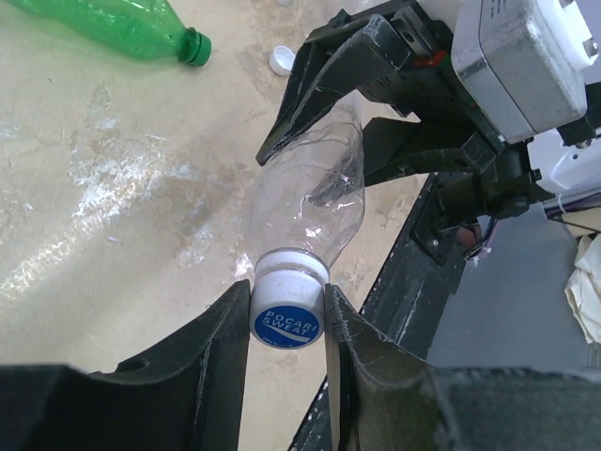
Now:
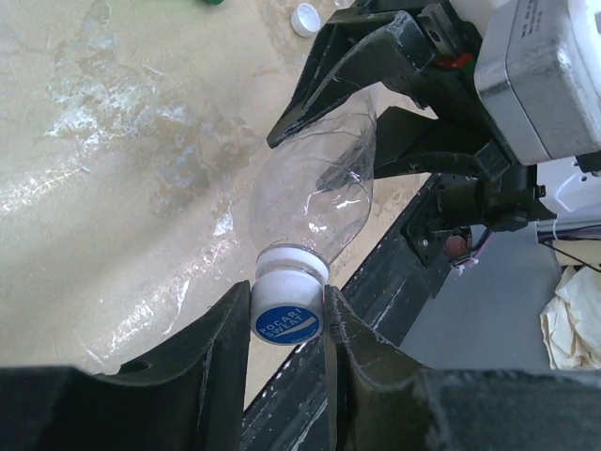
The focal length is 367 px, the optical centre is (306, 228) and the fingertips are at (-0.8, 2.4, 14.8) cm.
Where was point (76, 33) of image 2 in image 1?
[84, 120]
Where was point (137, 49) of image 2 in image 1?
[138, 122]
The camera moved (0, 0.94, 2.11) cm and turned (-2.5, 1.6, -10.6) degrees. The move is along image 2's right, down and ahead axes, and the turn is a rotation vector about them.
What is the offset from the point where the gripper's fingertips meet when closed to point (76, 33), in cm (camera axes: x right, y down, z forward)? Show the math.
In image 1: (84, 120)
Lens distortion: small
Corrected for the turn = (84, 120) rotated by (2.5, -1.6, 10.6) degrees = (92, 59)
Parallax in y = 59 - 33 = 26 px
Pixels from centre = 59 - 228 = -169 px
Depth = (focal length * move down - pixels from centre * move ahead) / parallax = (367 * 0.94 - (-169) * 2.11) / 26 = (344.98 - (-356.59)) / 26 = 701.57 / 26 = 27.0 cm
Right of the camera ≈ -17.2 cm
Down from the camera ≈ -14.6 cm
Offset = (right, down, depth) - fingertips = (-17.2, -14.6, 27.0) - (-0.8, 2.4, 14.8) = (-16.4, -17.0, 12.2) cm
Between the fingers? no
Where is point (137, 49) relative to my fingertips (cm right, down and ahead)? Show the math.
In image 1: (138, 122)
Lens distortion: small
Corrected for the turn = (138, 122) rotated by (2.5, -1.6, 10.6) degrees = (147, 72)
Parallax in y = 72 - 49 = 23 px
Pixels from centre = 72 - 228 = -156 px
Depth = (focal length * move down - pixels from centre * move ahead) / parallax = (367 * 0.94 - (-156) * 2.11) / 23 = (344.98 - (-329.16)) / 23 = 674.14 / 23 = 29.3 cm
Right of the camera ≈ -13.7 cm
Down from the camera ≈ -14.5 cm
Offset = (right, down, depth) - fingertips = (-13.7, -14.5, 29.3) - (-0.8, 2.4, 14.8) = (-12.9, -16.9, 14.5) cm
Between the fingers? no
